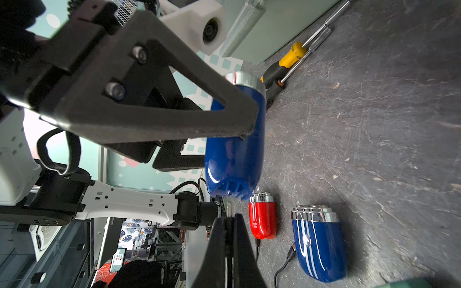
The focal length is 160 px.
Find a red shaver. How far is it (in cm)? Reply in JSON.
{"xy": [261, 205], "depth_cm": 27.5}
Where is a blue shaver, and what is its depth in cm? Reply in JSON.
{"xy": [319, 241], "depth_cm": 17.3}
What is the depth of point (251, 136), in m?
0.090
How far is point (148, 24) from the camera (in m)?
0.084
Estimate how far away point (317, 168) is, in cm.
22.4
